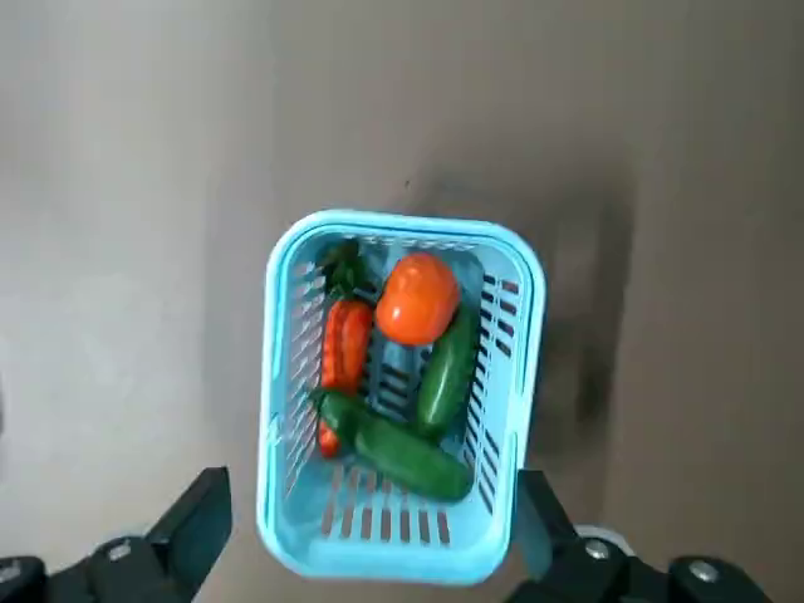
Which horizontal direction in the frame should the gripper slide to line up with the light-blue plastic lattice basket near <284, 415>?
Left
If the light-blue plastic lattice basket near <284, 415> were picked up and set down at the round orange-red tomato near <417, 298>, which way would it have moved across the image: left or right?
Right
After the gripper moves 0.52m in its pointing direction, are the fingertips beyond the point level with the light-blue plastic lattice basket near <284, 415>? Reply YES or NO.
YES
